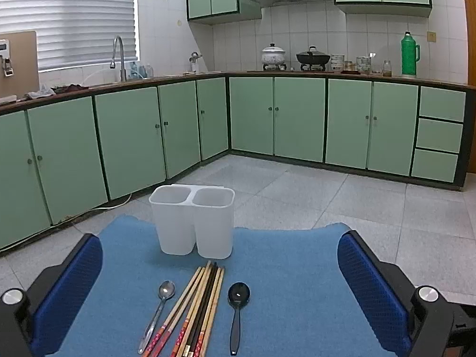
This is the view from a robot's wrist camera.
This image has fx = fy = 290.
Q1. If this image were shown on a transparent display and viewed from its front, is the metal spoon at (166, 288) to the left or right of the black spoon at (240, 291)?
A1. left

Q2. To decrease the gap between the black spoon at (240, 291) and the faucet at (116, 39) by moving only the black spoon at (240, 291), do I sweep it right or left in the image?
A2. left

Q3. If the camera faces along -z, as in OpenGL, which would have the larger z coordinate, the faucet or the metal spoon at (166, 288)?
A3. the metal spoon

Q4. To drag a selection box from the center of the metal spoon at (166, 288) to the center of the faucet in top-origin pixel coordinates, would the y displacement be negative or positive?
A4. negative

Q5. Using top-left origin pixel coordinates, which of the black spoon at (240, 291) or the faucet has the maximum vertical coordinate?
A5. the black spoon

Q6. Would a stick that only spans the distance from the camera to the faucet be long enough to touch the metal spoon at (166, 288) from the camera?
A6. yes

